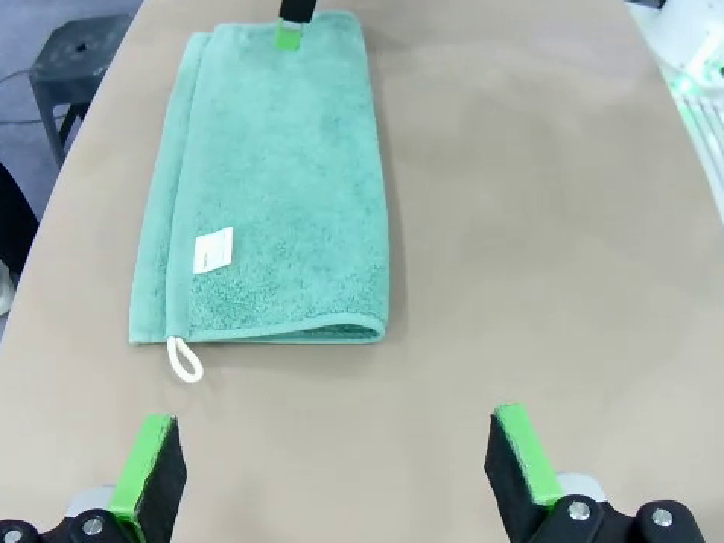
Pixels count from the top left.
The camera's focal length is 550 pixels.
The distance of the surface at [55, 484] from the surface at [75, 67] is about 119.9cm.
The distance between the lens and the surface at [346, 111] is 45.9cm.
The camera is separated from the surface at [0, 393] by 32.8cm.
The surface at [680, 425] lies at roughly 34.1cm from the camera.
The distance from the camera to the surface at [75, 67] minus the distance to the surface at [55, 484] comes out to 87.3cm.
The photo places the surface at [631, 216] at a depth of 43.0cm.
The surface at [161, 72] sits 49.3cm from the camera.
